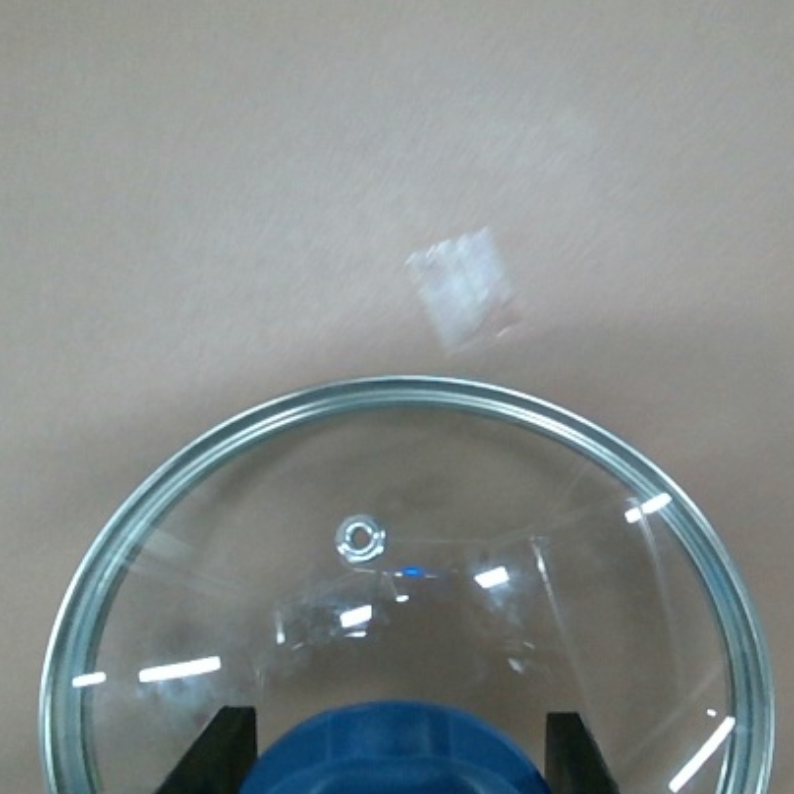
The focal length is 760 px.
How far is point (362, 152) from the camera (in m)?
0.21
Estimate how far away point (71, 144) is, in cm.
20.3
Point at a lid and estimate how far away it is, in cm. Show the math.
Pixel: (431, 539)
Opposite edges: (68, 592), (756, 620)
Size in pixels = √((756 - 68)² + (620 - 592)²) = 689 px
Real size ≈ 14.9 cm
Distance from the camera = focal length · real size / size in pixels = 760 · 14.9 / 689 = 16.4 cm
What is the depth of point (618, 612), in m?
0.18
